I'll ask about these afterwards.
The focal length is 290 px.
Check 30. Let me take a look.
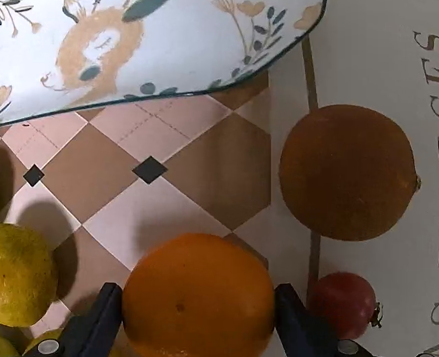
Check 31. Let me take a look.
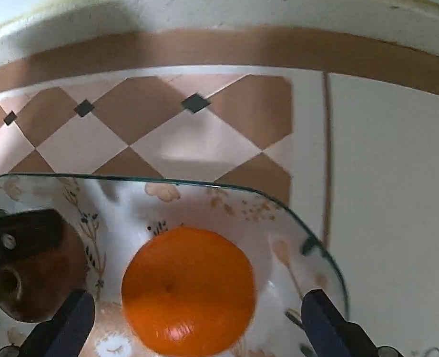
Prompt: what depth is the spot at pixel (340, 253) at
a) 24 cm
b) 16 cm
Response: b) 16 cm

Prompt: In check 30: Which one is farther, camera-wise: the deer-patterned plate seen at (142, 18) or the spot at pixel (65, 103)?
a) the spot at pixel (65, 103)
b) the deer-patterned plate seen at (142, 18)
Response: b) the deer-patterned plate seen at (142, 18)

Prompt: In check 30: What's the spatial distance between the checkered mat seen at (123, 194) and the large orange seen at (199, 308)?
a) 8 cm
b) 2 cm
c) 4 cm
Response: a) 8 cm

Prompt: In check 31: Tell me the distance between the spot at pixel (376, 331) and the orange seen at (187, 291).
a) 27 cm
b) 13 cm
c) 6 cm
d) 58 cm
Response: b) 13 cm

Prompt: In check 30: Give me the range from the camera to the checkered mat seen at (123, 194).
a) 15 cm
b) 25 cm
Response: a) 15 cm

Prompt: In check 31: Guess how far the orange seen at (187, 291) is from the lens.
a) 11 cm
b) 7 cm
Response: a) 11 cm

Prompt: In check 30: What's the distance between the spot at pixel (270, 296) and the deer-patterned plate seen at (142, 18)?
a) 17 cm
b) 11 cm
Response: a) 17 cm

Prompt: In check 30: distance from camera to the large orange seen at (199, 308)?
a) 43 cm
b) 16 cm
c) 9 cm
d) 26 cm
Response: c) 9 cm

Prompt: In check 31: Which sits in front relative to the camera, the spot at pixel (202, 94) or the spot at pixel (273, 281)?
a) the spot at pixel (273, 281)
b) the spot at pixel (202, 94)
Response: a) the spot at pixel (273, 281)

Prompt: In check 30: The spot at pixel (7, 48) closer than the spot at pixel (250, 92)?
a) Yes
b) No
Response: b) No

